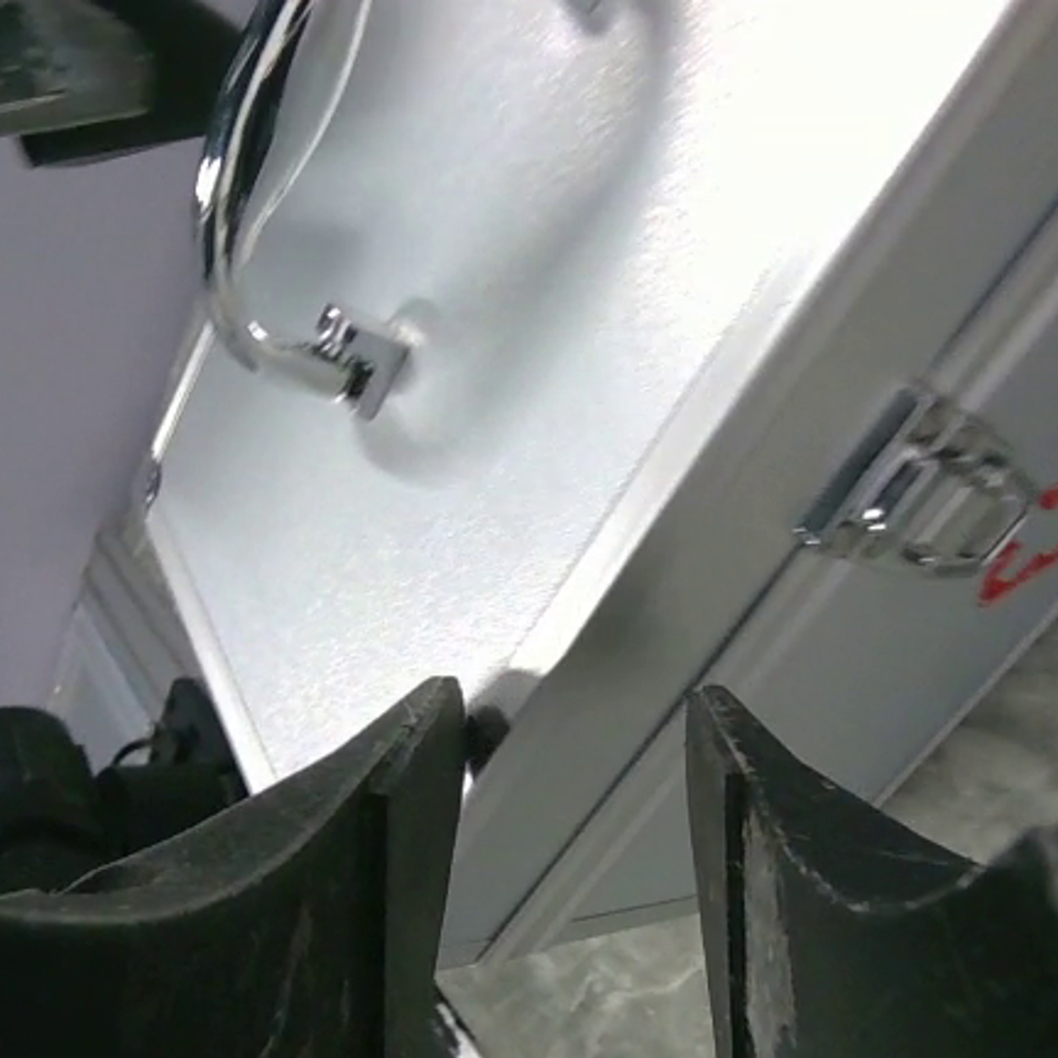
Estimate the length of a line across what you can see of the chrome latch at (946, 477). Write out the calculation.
Physical size ≈ 2.6 cm
Opposite edges: (882, 562), (986, 425)
Apparent size = √((986 − 882)² + (562 − 425)²) = 172 px
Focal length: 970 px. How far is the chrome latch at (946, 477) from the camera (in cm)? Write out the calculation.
Distance from the camera = focal length × physical size ÷ apparent size = 970 × 2.6 ÷ 172 = 14.7 cm
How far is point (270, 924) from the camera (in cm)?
6.5
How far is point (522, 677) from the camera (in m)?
0.139
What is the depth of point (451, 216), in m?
0.175
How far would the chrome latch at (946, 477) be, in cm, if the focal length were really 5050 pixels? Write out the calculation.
Distance from the camera = focal length × physical size ÷ apparent size = 5050 × 2.6 ÷ 172 = 76.3 cm
